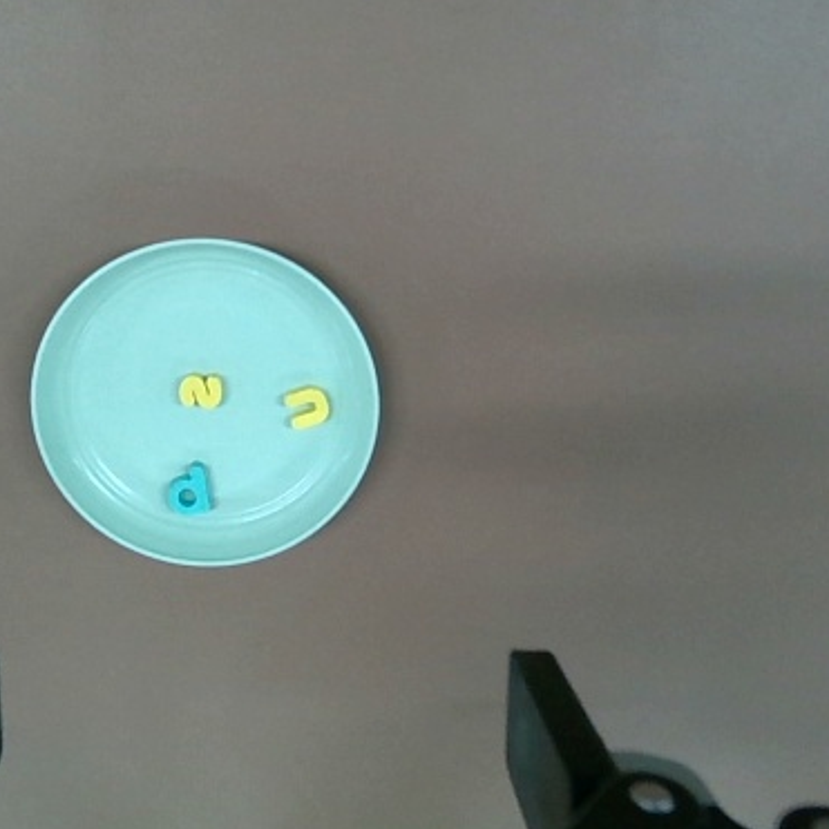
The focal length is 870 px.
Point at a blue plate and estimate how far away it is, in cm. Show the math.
Location: (206, 383)
Opposite edges: (32, 402), (378, 402)
Span in the image = 378 − 32 = 346 px
Actual span ≈ 19.8 cm
Distance from the camera = focal length × actual span ÷ span in the image = 870 × 19.8 ÷ 346 = 49.8 cm
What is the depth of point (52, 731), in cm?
58.1
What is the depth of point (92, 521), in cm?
51.1
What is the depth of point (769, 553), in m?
0.551
